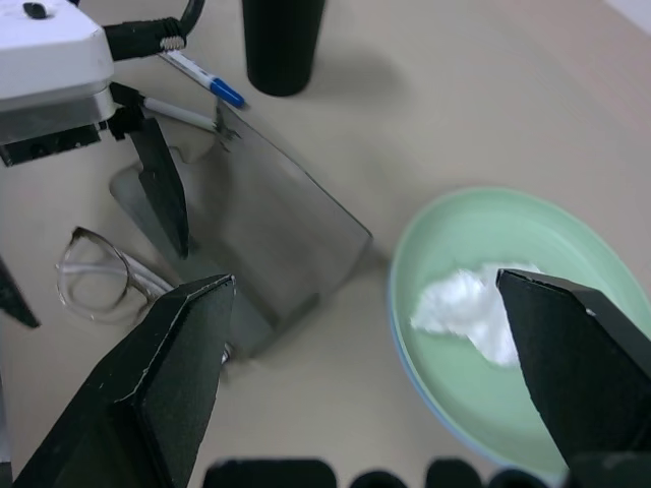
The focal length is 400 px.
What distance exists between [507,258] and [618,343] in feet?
0.831

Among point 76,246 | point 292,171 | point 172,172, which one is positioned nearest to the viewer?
point 172,172

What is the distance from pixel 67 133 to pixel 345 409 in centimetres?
19.5

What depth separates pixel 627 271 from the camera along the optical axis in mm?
297

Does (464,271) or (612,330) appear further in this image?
(464,271)

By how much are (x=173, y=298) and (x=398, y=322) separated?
0.182 metres

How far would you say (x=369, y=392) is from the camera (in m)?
0.242

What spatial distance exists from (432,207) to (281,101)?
6.49 inches

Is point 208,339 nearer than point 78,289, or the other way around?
point 208,339

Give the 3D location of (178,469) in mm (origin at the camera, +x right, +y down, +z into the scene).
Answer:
(-24, 39, 68)

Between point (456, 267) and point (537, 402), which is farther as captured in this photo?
point (456, 267)

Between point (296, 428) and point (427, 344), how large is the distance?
96mm

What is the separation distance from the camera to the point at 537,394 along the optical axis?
0.085 meters

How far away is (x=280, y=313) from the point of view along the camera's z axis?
0.239m

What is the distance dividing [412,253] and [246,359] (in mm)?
129

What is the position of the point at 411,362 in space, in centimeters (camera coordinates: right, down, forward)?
(5.2, 6.7, 22.8)

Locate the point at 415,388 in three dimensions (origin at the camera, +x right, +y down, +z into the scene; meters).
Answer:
(0.060, 0.090, 0.250)

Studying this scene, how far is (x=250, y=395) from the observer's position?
0.228 meters

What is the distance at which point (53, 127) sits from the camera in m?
0.125

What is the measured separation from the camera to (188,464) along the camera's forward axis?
7.3 cm

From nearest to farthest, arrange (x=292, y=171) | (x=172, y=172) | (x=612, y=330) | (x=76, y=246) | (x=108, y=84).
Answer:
(x=612, y=330) < (x=108, y=84) < (x=172, y=172) < (x=76, y=246) < (x=292, y=171)

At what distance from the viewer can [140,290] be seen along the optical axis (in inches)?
9.81

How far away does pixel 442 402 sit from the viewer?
23.5 centimetres
